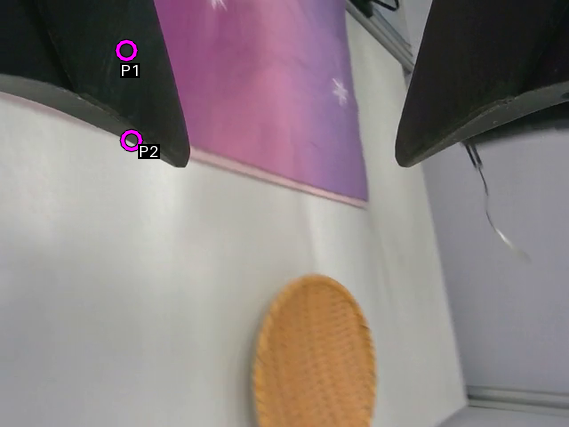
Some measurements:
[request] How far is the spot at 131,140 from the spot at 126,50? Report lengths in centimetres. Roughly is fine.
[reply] 3
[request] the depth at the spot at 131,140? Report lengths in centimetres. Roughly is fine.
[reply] 11
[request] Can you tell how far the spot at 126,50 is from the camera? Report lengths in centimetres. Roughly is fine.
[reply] 9
